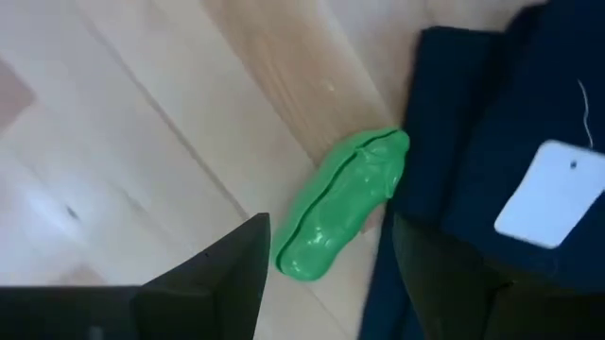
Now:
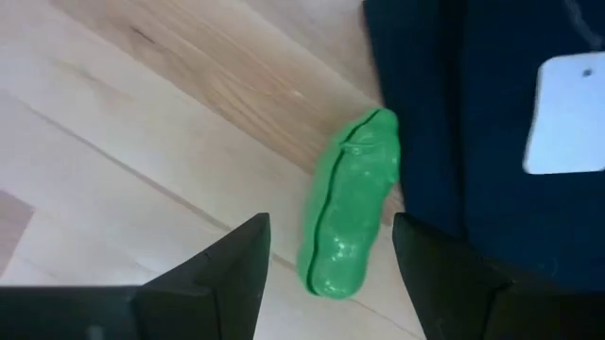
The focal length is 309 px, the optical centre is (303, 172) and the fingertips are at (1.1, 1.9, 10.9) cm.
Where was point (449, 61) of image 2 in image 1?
[472, 111]
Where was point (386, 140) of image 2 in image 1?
[395, 159]
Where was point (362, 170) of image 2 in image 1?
[364, 176]
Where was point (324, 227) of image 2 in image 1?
[315, 215]
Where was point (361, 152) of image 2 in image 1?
[370, 161]
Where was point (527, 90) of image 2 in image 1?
[523, 160]
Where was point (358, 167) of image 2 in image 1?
[362, 172]
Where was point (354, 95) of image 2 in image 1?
[378, 107]
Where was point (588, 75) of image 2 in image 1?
[574, 167]
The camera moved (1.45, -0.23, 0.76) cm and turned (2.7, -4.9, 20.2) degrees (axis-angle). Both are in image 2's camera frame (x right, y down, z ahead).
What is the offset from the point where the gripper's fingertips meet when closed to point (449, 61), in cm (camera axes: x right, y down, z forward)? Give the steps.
In image 1: (472, 111)
Lens distortion: small
With the camera's turn undone = (472, 111) rotated by (-2.7, 4.9, -20.2) degrees = (474, 62)
Shift in x = 474 - 449 = 25 px
Pixels from centre = 474 - 303 = 171 px
Depth = (focal length × move right - pixels from centre × move ahead) / shift = (309 × 1.45 - 171 × 0.76) / 25 = (448.05 - 129.96) / 25 = 318.09 / 25 = 12.7 cm
Right of the camera = (x - centre x) × depth / focal length = (449 - 303) × 12.7 / 309 = 6.0 cm
Down from the camera = (y - centre y) × depth / focal length = (61 - 172) × 12.7 / 309 = -4.6 cm
From the fingertips = (right, down, depth) - fingertips = (6.0, -4.6, 12.7) - (1.1, 1.9, 10.9) = (4.9, -6.5, 1.8) cm
Would closing now pinch that exact spot? no
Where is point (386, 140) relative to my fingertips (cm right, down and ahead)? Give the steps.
In image 1: (395, 159)
Lens distortion: small
With the camera's turn undone = (395, 159) rotated by (-2.7, 4.9, -20.2) degrees = (416, 137)
Shift in x = 416 - 386 = 30 px
Pixels from centre = 416 - 303 = 113 px
Depth = (focal length × move right - pixels from centre × move ahead) / shift = (309 × 1.45 - 113 × 0.76) / 30 = (448.05 - 85.88) / 30 = 362.17 / 30 = 12.1 cm
Right of the camera = (x - centre x) × depth / focal length = (386 - 303) × 12.1 / 309 = 3.3 cm
Down from the camera = (y - centre y) × depth / focal length = (140 - 172) × 12.1 / 309 = -1.3 cm
From the fingertips = (right, down, depth) - fingertips = (3.3, -1.3, 12.1) - (1.1, 1.9, 10.9) = (2.2, -3.2, 1.2) cm
Would closing now pinch that exact spot? no
